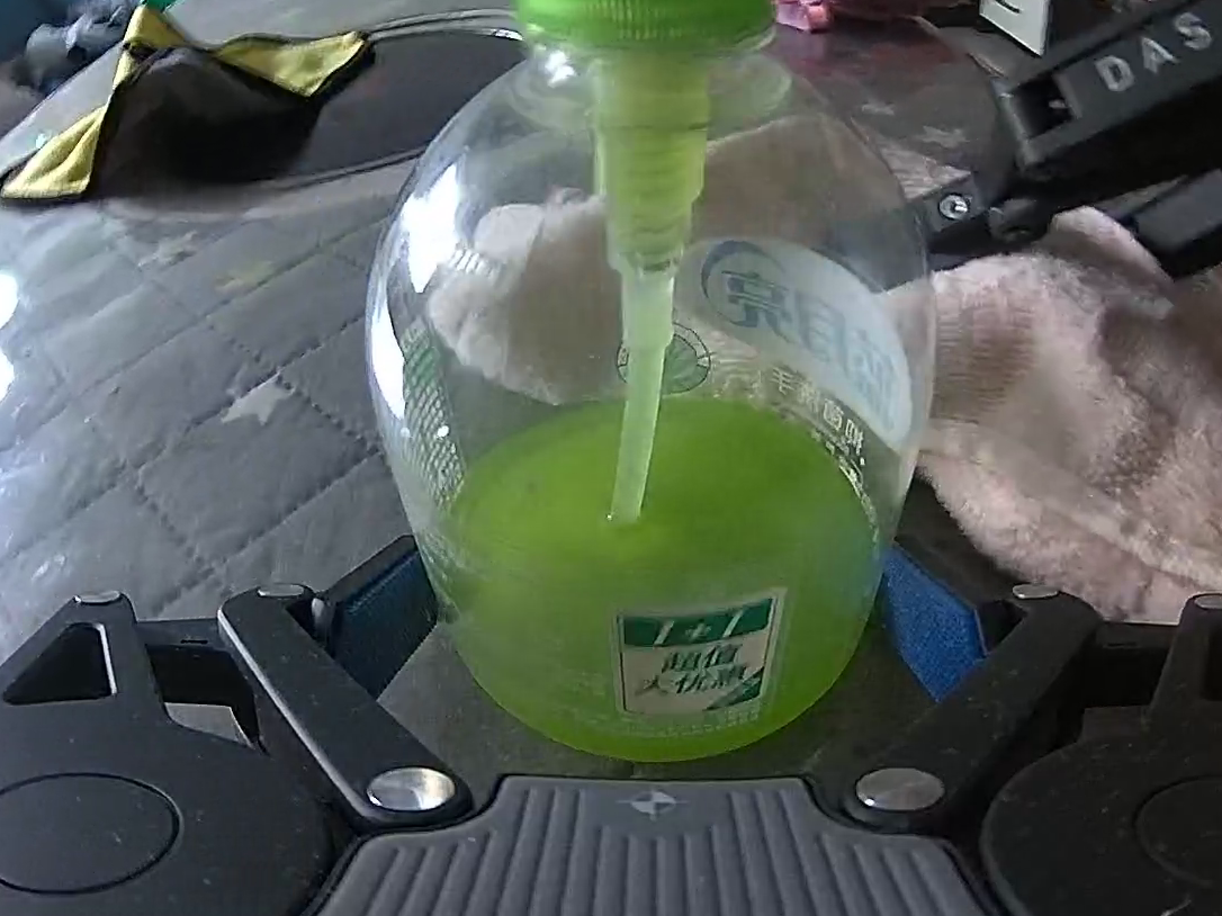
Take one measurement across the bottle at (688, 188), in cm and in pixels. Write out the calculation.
Physical size ≈ 6.5 cm
Edges: (422, 158), (910, 213)
Size in pixels = sqrt((910 - 422)^2 + (213 - 158)^2) = 491 px
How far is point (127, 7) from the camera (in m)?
2.000
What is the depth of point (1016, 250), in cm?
18.1
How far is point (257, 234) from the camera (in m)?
0.299
